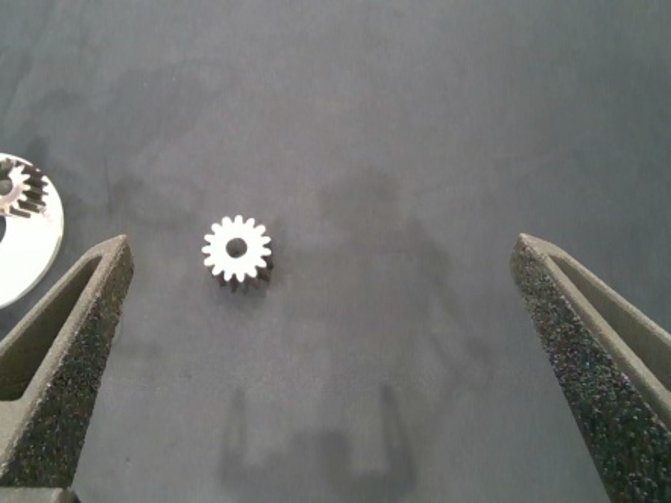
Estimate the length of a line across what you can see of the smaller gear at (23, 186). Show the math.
True size ≈ 4.3 cm
Opposite edges: (11, 215), (33, 167)
Size in the image = √((33 − 11)² + (215 − 167)²) = 53 px
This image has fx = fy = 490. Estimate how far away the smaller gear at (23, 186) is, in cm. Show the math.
Distance = focal length × true size ÷ size in the image = 490 × 4.3 ÷ 53 = 39.8 cm
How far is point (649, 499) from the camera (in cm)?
7.6
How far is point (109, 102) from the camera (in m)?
0.433
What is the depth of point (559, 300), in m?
0.103
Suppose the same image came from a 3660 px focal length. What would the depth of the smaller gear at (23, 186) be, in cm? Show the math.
Distance = focal length × true size ÷ size in the image = 3660 × 4.3 ÷ 53 = 296.9 cm
